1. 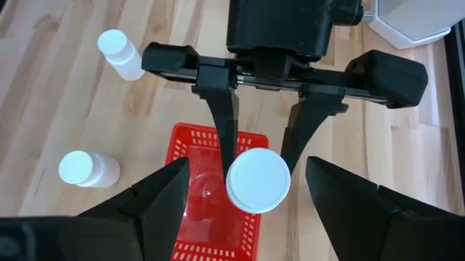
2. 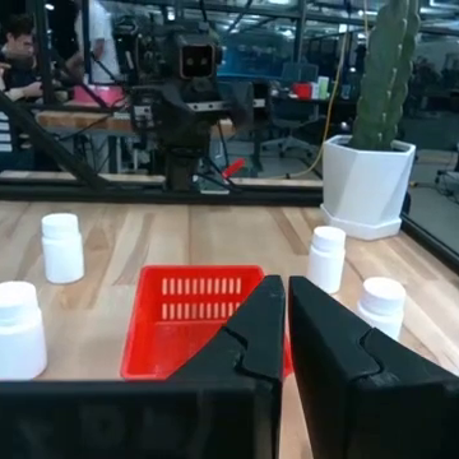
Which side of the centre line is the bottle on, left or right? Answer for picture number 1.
left
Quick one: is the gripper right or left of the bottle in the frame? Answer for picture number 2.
left
